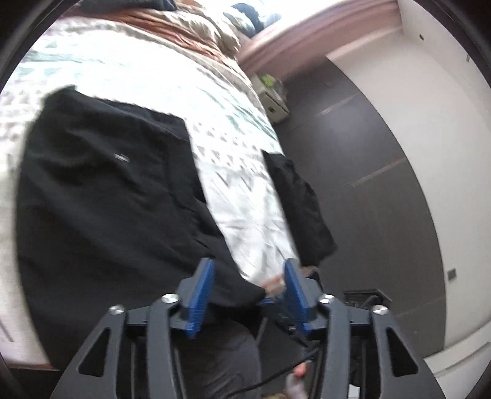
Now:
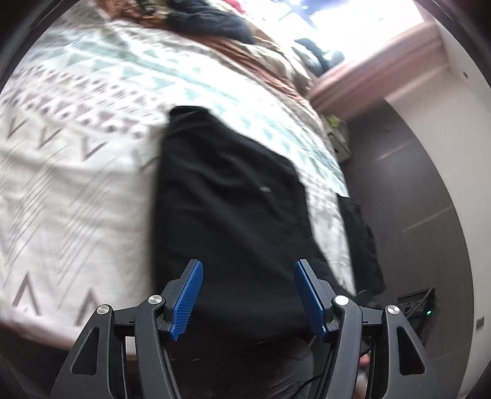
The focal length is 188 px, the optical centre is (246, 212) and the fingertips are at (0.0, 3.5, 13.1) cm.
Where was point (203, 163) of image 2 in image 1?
[51, 148]
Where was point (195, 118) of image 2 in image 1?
[56, 99]
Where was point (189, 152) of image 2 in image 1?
[39, 139]
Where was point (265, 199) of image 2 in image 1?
[119, 170]
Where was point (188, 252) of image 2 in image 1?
[28, 253]
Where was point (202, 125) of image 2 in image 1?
[60, 104]
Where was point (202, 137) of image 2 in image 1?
[54, 118]
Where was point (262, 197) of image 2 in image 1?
[116, 167]
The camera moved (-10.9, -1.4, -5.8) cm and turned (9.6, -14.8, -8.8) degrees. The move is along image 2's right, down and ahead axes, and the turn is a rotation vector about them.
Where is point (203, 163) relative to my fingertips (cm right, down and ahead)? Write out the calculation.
In image 1: (51, 148)
Lens distortion: too large to triangulate
Depth by eye ≈ 23.0 cm
Right of the camera ≈ -5.5 cm
Down from the camera ≈ -6.2 cm
From the fingertips = (right, down, depth) − fingertips = (-5.5, -6.2, 23.0) − (0.0, 3.5, 13.1) = (-5.5, -9.7, 9.9) cm
Would the fingertips close on that exact spot? no
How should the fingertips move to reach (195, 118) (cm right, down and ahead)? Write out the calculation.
In image 1: (56, 99)
Lens distortion: too large to triangulate
Depth by eye ≈ 24.8 cm
Right of the camera ≈ -7.7 cm
Down from the camera ≈ -14.0 cm
From the fingertips = (right, down, depth) − fingertips = (-7.7, -14.0, 24.8) − (0.0, 3.5, 13.1) = (-7.7, -17.5, 11.7) cm
Would the fingertips close on that exact spot? no
